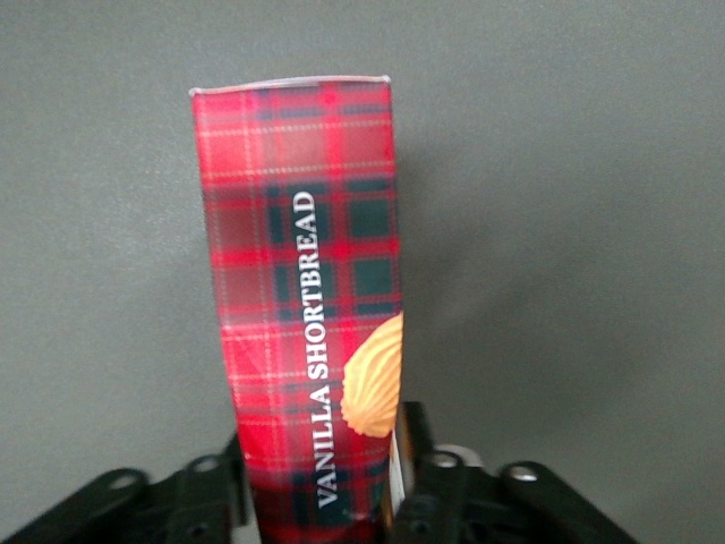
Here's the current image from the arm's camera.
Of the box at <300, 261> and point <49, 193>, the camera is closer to the box at <300, 261>.
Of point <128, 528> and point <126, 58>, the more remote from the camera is point <126, 58>.
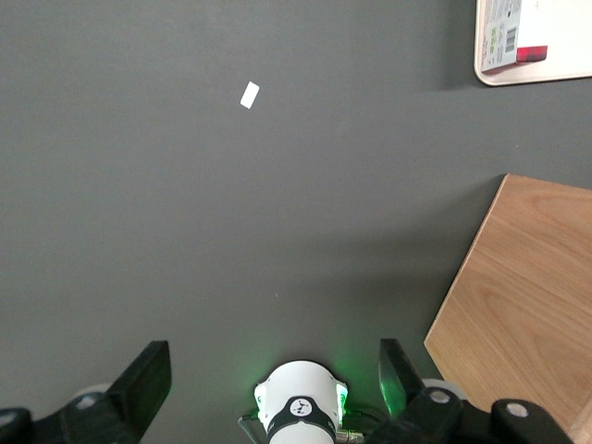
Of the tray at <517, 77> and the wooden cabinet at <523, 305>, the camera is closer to the wooden cabinet.
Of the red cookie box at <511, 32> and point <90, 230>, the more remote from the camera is point <90, 230>.
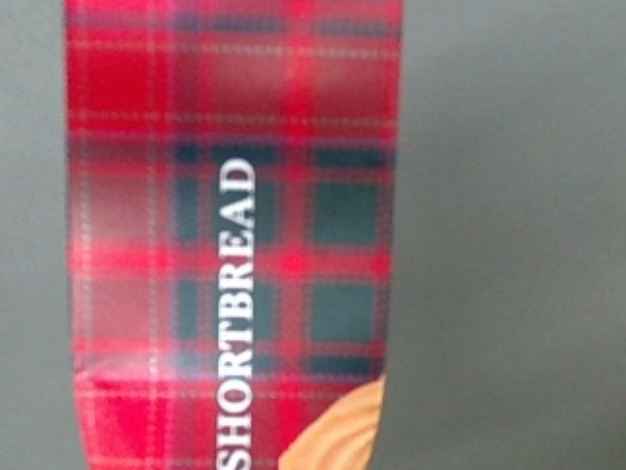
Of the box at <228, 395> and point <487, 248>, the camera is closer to the box at <228, 395>.
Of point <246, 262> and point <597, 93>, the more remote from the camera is point <597, 93>.
